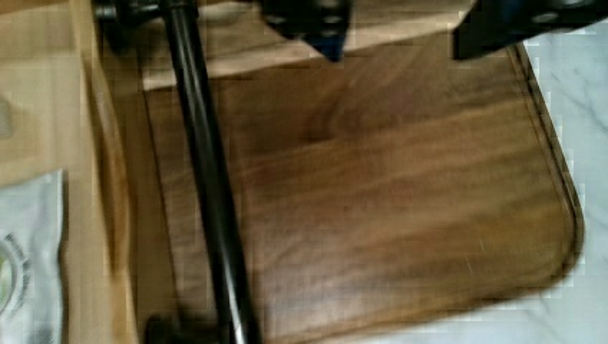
Q: For the log: distance between the point at <494, 182> and the black handle bar @ <208, 194>?
A: 22.5 centimetres
Q: For the log: distance between the point at <562, 303> and the point at <25, 228>?
A: 39.4 centimetres
Q: For the log: distance between the point at <296, 187> and the point at <499, 285>?
A: 17.3 centimetres
Q: For the log: distance between the point at <397, 245> and the point at <466, 241>?
A: 5.4 centimetres
